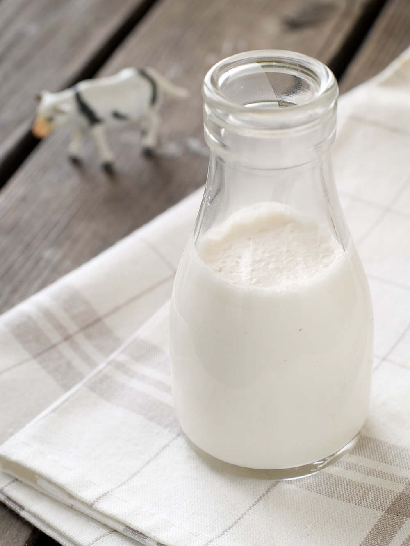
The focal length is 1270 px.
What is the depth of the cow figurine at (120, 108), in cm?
62.9
